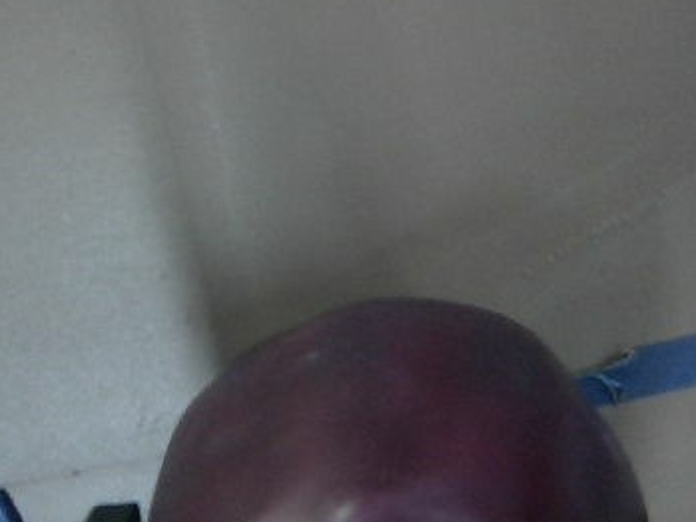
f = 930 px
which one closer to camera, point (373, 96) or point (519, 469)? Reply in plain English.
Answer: I'd say point (519, 469).
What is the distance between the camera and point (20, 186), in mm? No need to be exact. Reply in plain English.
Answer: Its depth is about 175 mm.
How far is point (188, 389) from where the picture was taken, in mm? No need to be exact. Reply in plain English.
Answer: Close to 181 mm.
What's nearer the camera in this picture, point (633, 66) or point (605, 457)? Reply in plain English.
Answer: I'd say point (605, 457).
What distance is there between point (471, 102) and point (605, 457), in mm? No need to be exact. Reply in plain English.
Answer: About 68 mm.
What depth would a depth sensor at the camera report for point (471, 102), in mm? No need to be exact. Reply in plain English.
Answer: Approximately 168 mm.
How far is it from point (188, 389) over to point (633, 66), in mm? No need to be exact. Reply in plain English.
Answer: 103 mm or so.
